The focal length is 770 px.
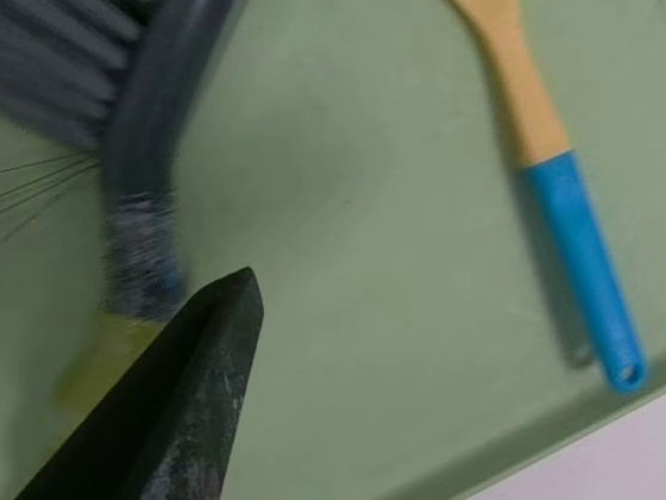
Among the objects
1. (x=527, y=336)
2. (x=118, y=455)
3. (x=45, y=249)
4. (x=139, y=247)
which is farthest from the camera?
(x=527, y=336)

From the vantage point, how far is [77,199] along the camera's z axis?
0.216 m

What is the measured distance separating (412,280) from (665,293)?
3.45 inches

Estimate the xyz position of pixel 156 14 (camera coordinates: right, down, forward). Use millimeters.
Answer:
(-35, -48, 175)

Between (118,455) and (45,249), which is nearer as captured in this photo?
(118,455)

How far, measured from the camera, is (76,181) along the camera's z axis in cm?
21.6

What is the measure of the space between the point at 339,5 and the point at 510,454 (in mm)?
143

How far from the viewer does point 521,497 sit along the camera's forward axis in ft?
0.808

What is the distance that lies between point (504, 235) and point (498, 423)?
61 mm

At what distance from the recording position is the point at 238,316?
0.115m

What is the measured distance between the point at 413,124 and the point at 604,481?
138 millimetres

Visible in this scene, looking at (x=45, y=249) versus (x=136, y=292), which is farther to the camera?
(x=45, y=249)

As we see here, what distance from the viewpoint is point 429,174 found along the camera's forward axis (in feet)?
0.745

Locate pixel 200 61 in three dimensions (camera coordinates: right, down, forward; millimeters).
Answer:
(-27, -41, 180)

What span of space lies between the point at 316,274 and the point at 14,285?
77 mm

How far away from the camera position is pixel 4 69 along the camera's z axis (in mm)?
180

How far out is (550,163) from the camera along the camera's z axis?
21.6cm

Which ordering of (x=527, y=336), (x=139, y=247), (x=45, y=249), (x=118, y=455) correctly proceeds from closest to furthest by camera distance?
(x=118, y=455) < (x=139, y=247) < (x=45, y=249) < (x=527, y=336)

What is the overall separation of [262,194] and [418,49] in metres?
0.060

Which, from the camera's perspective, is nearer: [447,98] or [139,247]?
[139,247]

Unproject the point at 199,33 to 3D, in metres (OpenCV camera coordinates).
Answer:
(-0.027, -0.046, 0.177)

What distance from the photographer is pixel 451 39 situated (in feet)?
0.733

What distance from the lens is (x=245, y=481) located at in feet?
0.755
